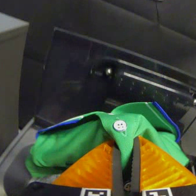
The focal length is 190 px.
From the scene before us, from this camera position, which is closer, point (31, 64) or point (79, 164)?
point (79, 164)

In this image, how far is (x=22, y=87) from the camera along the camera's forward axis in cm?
84.5

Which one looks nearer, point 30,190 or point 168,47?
point 30,190

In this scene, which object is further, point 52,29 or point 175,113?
point 52,29

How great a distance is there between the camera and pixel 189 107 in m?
0.303

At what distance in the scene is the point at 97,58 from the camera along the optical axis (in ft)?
0.969

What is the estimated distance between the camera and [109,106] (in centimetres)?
33.6

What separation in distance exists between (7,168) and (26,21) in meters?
0.623

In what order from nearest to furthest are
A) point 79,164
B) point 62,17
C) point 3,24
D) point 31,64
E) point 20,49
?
point 79,164
point 3,24
point 20,49
point 62,17
point 31,64

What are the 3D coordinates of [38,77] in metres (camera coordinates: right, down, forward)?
(-0.260, -0.096, 0.797)

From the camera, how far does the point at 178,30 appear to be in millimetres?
607

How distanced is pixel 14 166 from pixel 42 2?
0.634 meters

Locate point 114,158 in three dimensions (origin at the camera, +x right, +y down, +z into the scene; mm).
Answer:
(9, 45, 117)

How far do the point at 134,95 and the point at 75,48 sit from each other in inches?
5.24

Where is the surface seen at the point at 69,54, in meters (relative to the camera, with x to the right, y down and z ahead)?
(-0.049, -0.081, 0.304)

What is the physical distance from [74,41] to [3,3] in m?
0.605

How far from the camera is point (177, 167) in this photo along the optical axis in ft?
0.324

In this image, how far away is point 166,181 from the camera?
86 mm

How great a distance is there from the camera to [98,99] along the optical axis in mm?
334

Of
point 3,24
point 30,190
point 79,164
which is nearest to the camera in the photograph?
point 30,190

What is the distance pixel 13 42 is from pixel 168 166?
0.897 ft

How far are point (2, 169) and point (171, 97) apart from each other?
0.349 m

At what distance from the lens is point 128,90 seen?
12.27 inches
